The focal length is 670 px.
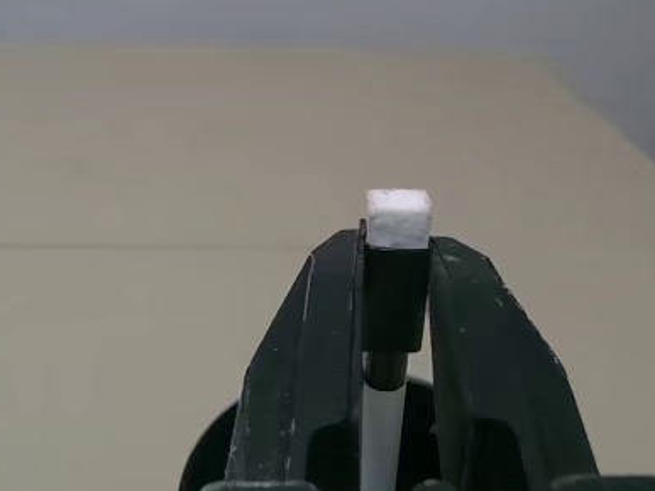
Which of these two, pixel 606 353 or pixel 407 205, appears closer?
pixel 407 205

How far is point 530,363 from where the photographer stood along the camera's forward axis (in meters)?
0.09

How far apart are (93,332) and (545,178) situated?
0.42 metres

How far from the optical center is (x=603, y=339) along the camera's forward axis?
1.335ft

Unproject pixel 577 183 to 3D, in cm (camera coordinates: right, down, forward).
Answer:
(22.9, -5.7, 60.8)

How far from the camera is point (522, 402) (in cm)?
8.1

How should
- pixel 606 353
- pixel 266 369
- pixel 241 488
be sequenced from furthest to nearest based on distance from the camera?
pixel 606 353 > pixel 266 369 > pixel 241 488

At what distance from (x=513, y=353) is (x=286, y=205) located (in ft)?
1.49

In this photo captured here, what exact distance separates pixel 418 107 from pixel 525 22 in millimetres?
653

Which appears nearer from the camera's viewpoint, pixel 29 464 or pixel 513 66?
pixel 29 464

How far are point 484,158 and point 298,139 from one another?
185 mm

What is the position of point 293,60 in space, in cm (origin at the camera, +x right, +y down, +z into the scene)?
(-4.8, -26.6, 93.7)

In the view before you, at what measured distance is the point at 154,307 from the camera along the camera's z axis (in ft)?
1.35

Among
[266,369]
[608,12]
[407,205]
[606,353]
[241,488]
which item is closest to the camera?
[241,488]

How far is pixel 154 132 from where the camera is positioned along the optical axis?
0.67 metres

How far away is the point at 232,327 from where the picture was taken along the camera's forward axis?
39.9cm

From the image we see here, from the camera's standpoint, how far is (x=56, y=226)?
1.622 ft

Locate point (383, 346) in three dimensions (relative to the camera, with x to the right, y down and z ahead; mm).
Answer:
(11, 19, 128)

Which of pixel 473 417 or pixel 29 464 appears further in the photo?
pixel 29 464

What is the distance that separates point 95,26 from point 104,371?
1.02m

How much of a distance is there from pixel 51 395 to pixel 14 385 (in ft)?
0.07

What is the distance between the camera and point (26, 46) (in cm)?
94.6

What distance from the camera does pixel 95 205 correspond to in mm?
524
